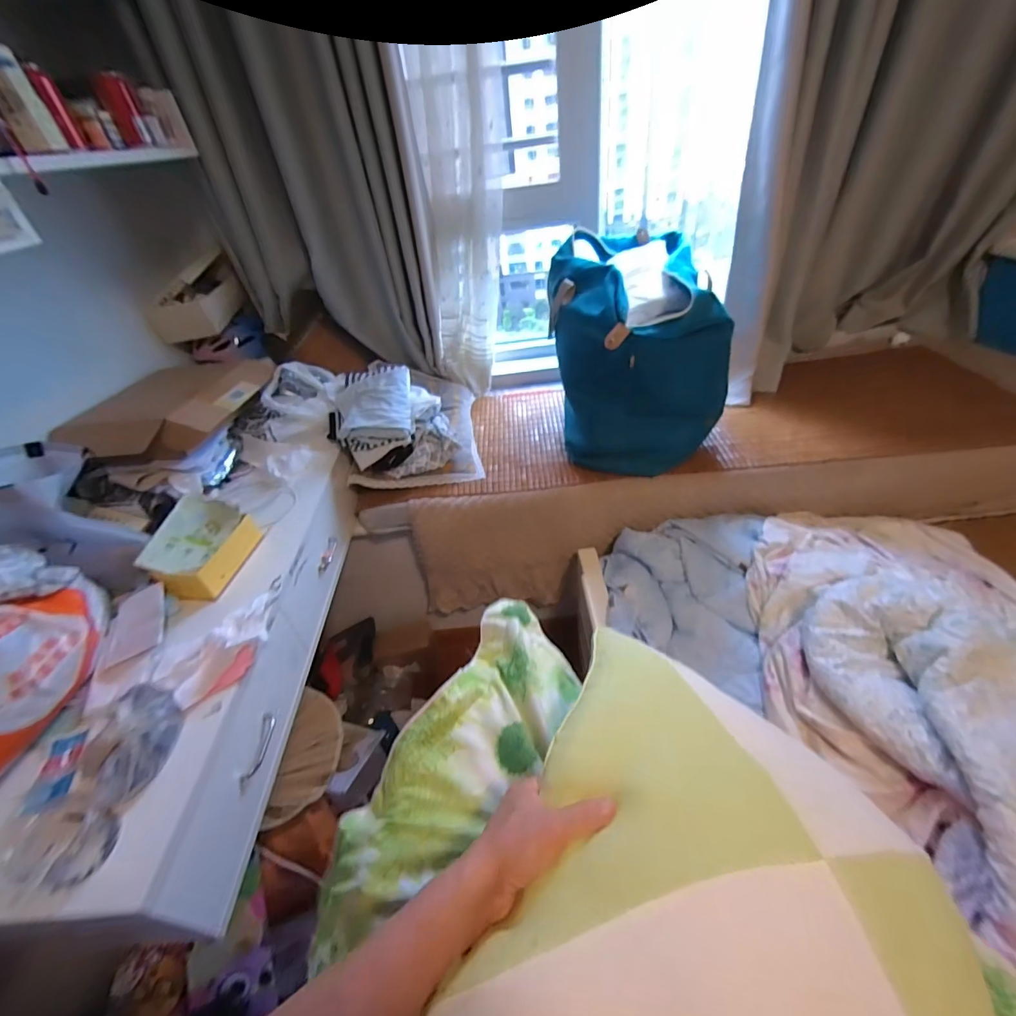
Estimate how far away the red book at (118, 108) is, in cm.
88.4
